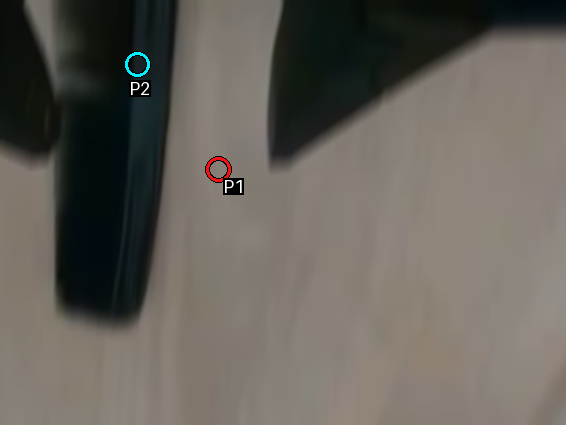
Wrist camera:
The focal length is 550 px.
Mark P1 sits 14.4 centimetres from the camera.
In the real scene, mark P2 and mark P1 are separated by 3.3 centimetres, point to point.
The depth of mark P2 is 13.0 centimetres.
